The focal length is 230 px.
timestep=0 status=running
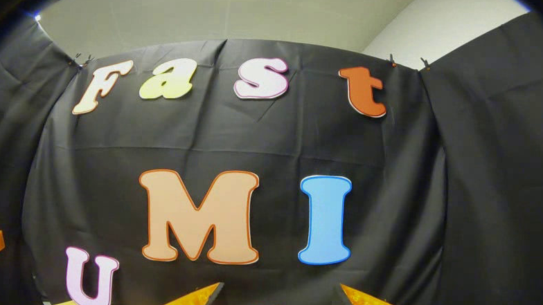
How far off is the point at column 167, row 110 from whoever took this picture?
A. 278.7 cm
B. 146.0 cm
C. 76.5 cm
C.
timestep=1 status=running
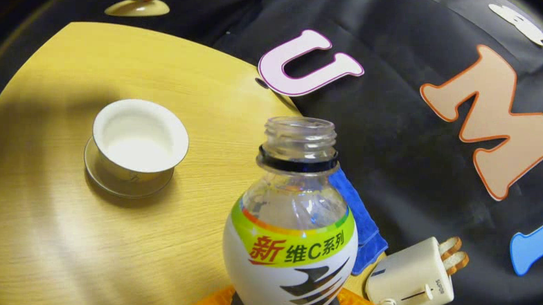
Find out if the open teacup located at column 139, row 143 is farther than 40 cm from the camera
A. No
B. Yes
A.
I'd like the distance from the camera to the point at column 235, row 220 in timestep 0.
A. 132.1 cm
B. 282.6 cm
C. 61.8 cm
C.
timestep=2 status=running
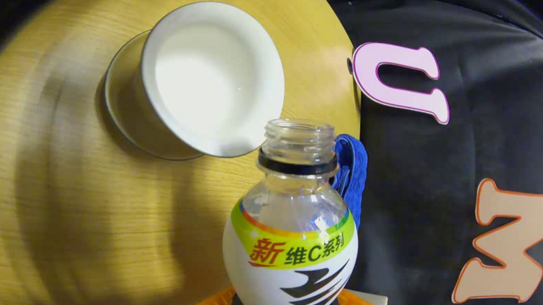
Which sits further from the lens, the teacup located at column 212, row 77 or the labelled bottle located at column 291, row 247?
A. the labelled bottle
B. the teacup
B.
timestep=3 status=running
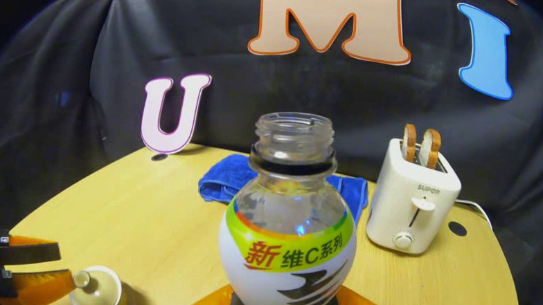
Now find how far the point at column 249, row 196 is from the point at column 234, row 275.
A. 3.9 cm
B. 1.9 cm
A.
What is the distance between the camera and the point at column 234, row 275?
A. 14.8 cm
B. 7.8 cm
B.
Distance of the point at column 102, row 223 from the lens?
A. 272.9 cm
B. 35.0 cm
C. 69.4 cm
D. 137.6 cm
B.
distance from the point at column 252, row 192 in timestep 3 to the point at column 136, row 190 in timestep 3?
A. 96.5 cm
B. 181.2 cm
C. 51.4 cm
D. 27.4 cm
C.
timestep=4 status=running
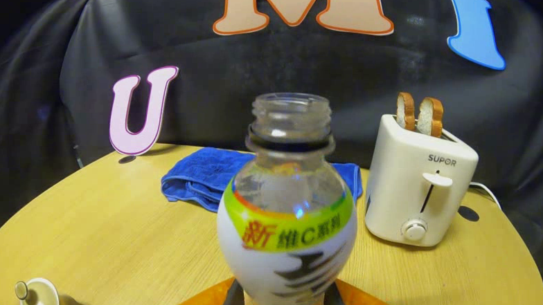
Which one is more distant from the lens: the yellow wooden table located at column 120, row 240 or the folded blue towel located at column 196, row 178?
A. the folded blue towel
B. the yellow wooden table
A.
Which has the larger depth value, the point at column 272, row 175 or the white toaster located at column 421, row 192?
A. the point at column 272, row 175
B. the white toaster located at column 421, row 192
B.
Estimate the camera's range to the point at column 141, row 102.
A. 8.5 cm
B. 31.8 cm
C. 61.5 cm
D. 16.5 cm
C.
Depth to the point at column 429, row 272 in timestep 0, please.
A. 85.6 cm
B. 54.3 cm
B.
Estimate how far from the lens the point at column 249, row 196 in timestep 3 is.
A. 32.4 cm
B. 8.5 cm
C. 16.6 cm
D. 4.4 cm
B.
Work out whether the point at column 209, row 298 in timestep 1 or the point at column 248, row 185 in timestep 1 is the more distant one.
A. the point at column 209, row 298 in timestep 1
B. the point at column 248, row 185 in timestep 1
B.
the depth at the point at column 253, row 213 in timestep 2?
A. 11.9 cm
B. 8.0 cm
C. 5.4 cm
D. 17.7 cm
B.
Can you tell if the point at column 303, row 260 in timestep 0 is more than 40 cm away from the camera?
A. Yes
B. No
A.
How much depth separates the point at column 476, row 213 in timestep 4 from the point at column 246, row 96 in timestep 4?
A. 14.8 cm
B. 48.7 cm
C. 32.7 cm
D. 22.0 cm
D.
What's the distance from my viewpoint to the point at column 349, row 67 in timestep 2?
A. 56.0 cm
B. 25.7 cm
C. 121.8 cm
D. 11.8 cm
A.
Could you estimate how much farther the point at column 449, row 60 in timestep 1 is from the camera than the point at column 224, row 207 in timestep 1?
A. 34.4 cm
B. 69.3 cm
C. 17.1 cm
C.
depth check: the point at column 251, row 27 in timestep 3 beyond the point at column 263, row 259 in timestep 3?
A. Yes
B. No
A.
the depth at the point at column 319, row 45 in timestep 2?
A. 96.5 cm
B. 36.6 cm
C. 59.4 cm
B.
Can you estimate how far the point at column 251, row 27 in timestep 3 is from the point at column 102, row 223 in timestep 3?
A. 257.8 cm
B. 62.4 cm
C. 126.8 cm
B.
